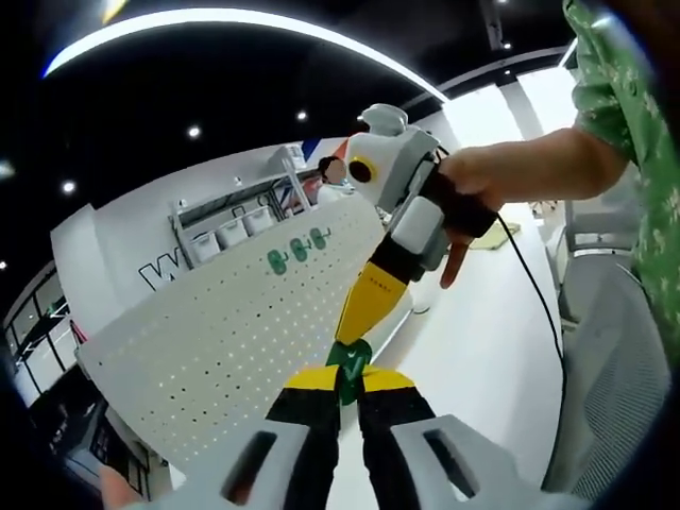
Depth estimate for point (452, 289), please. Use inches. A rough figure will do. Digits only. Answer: 25
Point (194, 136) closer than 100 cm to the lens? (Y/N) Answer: N
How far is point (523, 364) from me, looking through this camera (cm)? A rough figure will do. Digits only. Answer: 27
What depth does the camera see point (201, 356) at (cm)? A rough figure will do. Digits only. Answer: 26
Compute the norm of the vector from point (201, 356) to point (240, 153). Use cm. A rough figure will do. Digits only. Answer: 333
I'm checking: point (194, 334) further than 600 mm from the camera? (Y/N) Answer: N
